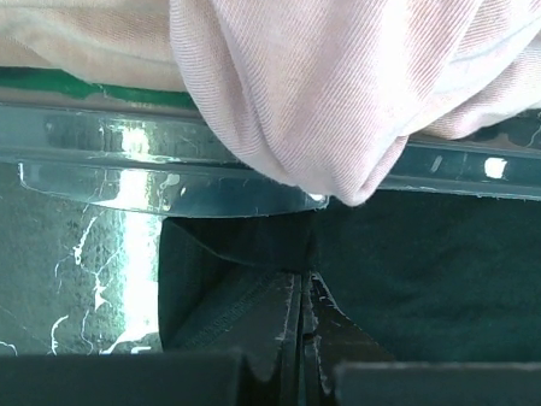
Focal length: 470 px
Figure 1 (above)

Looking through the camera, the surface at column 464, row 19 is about 8.6 centimeters away.
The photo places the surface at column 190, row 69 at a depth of 10.5 centimeters.
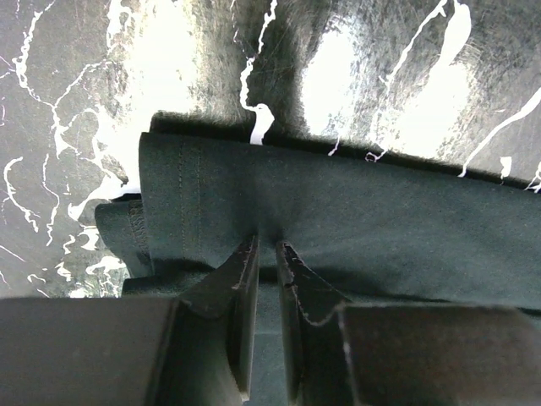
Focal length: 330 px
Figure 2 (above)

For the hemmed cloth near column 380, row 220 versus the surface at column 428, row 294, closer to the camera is the hemmed cloth near column 380, row 220.
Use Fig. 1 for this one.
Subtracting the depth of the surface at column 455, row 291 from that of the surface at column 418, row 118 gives -12.5 centimeters.
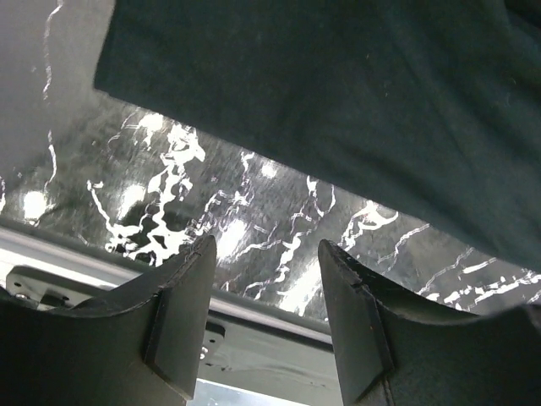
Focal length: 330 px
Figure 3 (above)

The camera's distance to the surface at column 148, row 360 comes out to 7.2 centimeters.
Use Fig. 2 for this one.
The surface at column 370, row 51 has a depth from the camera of 11.4 centimeters.
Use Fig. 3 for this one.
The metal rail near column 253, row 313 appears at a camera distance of 31.5 centimeters.
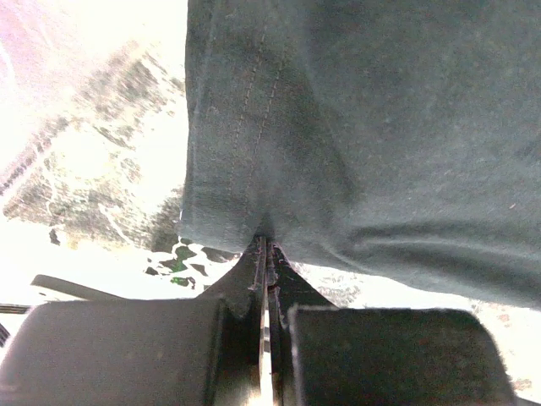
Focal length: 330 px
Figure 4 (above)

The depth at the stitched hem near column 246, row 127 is 11.0 centimeters.
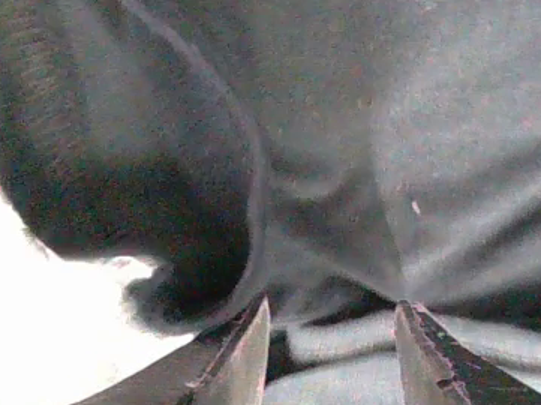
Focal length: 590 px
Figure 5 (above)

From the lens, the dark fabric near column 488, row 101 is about 11.9 centimeters away.
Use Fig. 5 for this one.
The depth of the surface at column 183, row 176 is 13.0 centimeters.
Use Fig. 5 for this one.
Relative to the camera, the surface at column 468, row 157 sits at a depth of 13.0 centimeters.
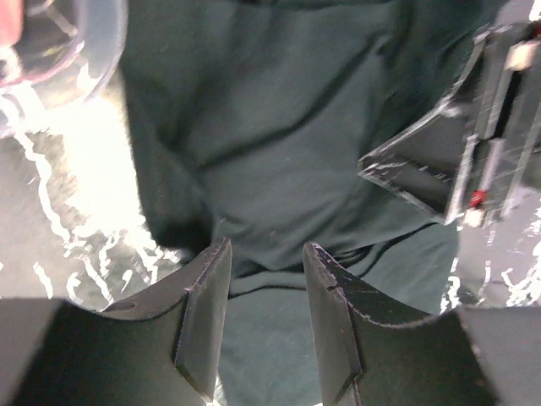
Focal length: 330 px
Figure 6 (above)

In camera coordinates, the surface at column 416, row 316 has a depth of 6.8 centimeters.
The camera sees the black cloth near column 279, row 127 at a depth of 20.4 centimeters.
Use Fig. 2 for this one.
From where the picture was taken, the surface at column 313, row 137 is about 13.2 centimeters away.
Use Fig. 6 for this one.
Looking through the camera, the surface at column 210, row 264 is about 10.8 centimeters away.
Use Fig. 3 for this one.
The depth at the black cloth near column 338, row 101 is 18.6 centimeters.
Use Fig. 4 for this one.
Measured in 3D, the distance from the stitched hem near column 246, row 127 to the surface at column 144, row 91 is 3.7 centimeters.
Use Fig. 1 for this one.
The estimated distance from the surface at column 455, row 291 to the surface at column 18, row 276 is 23.1 centimeters.
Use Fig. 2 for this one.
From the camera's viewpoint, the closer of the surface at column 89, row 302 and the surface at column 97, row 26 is the surface at column 89, row 302.
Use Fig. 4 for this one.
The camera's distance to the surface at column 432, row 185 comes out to 11.4 centimeters.
